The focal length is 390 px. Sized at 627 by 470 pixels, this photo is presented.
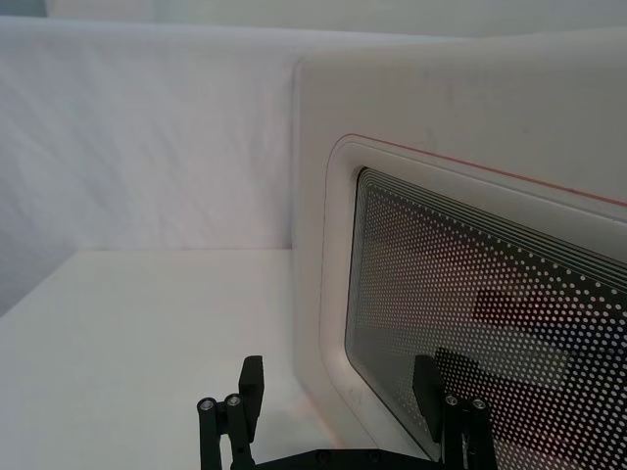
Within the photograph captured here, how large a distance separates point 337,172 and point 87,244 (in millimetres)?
469

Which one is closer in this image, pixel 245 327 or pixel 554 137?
pixel 554 137

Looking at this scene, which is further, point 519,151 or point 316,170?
point 316,170

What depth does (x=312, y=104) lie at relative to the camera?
221mm

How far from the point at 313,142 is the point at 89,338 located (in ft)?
0.996

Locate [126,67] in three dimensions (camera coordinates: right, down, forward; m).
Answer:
(-0.225, -0.200, 0.457)

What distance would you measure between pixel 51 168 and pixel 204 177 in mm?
193

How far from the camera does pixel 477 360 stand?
0.156 meters

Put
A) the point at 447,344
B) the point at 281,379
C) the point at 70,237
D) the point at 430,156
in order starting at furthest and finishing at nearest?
the point at 70,237 > the point at 281,379 > the point at 447,344 > the point at 430,156

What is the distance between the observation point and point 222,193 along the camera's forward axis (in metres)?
0.539

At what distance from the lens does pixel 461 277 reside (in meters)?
0.157

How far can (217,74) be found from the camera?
47.4cm

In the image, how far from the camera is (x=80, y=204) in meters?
0.522

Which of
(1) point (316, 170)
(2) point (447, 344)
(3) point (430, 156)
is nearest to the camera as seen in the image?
(3) point (430, 156)

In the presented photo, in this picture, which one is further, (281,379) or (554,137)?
(281,379)

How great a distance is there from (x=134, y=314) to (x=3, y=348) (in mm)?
112

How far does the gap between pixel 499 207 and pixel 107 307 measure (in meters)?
0.419

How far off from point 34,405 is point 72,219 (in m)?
0.302

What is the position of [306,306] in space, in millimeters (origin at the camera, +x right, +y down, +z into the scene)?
(-8, 51, 278)

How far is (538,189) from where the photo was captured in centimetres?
11.2

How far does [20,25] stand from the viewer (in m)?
0.427

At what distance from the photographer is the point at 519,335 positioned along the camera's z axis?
13.7cm

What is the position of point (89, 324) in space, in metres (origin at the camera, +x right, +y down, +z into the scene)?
(-0.232, 0.091, 0.393)
